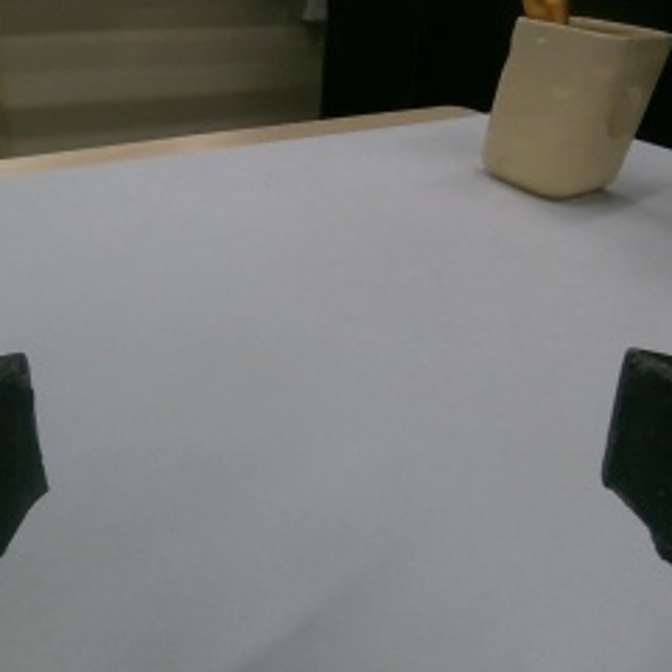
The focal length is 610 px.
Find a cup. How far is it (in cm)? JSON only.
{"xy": [575, 107], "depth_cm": 39.5}
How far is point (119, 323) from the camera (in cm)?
26.7
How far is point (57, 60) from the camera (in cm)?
140.9
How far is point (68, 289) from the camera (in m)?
0.29
